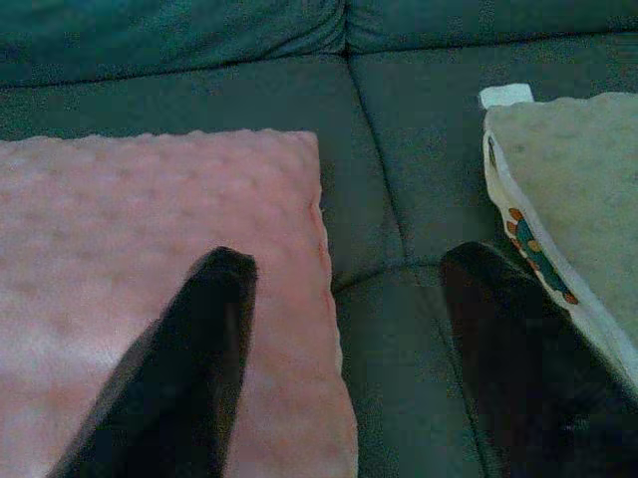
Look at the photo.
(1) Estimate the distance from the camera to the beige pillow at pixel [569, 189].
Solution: Close to 20.1cm.
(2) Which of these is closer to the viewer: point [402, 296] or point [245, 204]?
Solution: That would be point [245, 204].
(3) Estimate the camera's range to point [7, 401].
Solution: Approximately 10.8cm.
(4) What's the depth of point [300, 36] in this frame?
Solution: Depth: 39.7cm.
